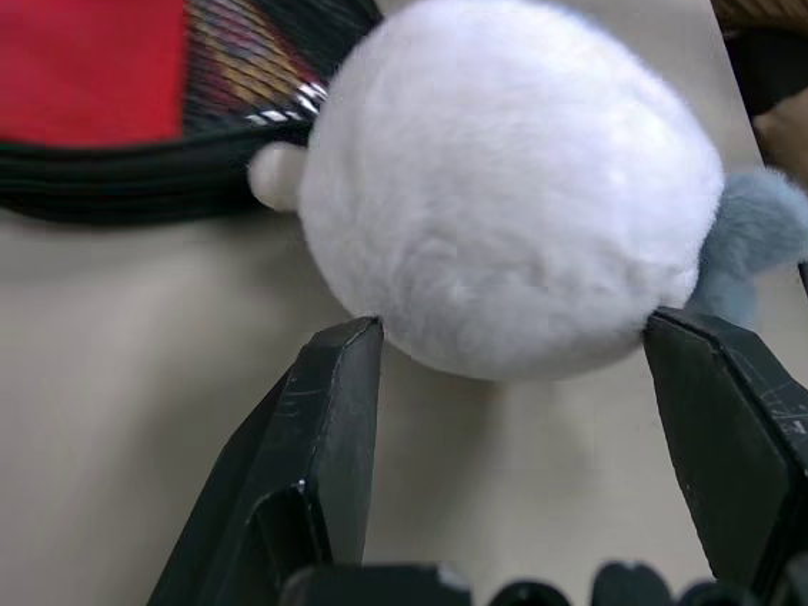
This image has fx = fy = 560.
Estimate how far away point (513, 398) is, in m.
0.14
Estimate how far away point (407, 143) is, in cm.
9.3
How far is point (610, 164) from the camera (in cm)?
9.0
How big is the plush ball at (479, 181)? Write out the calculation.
Physical size ≈ 7.9 cm
Edges: (311, 134), (700, 245)
Size in pixels = √((700 - 311)² + (245 - 134)²) = 405 px
